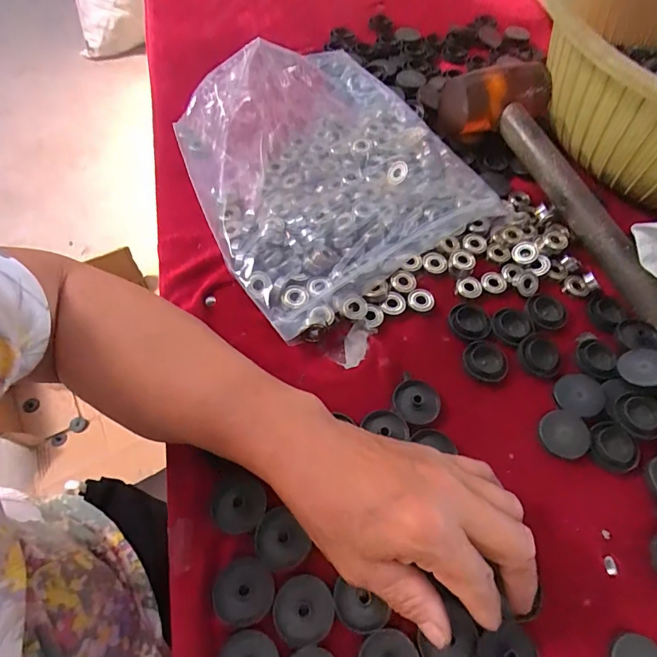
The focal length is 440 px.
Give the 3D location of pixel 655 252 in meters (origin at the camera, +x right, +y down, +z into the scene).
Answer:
(0.262, -0.061, 0.355)

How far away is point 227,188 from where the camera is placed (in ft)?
1.311

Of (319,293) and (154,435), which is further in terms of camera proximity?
(319,293)

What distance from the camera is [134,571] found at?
0.365 meters

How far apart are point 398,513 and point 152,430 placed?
160mm

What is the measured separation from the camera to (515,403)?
320mm

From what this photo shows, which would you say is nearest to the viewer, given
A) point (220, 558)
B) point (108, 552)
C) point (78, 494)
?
point (220, 558)

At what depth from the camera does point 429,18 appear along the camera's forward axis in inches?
25.98

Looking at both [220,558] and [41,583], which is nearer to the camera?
[220,558]

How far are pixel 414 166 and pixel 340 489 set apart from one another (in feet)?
0.978

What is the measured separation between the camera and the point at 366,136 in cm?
43.4

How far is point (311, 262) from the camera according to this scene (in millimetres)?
352

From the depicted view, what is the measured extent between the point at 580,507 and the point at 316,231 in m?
0.272

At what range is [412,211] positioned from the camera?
1.201ft

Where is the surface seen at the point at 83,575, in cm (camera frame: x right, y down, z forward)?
(-17.8, 18.0, 32.2)

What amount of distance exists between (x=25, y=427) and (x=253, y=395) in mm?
955

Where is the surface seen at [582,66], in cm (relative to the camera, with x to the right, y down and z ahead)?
(21.6, -22.3, 37.8)

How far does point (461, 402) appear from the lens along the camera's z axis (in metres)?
0.317

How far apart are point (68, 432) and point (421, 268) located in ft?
2.949

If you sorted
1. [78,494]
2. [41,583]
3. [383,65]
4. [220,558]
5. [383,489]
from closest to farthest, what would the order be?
[383,489]
[220,558]
[41,583]
[78,494]
[383,65]

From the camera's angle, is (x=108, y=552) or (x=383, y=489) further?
(x=108, y=552)

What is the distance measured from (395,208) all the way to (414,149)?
8.4 cm

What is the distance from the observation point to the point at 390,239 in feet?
1.170
